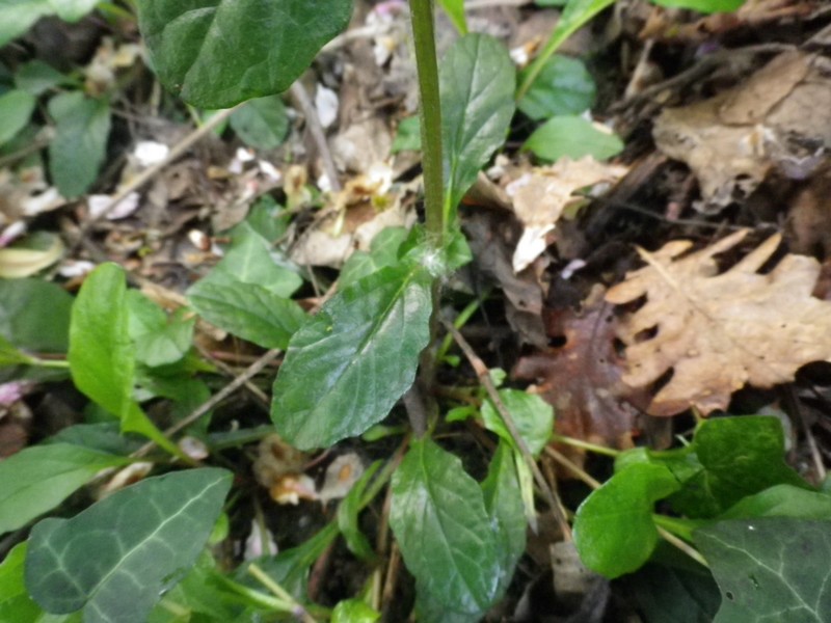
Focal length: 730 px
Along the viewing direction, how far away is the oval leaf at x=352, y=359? 7.1 inches
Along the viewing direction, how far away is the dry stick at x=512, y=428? 8.0 inches
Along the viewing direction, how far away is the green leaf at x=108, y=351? 8.3 inches
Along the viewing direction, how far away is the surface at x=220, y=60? 5.3 inches
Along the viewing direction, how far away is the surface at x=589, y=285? 9.8 inches
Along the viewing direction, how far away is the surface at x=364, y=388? 6.9 inches
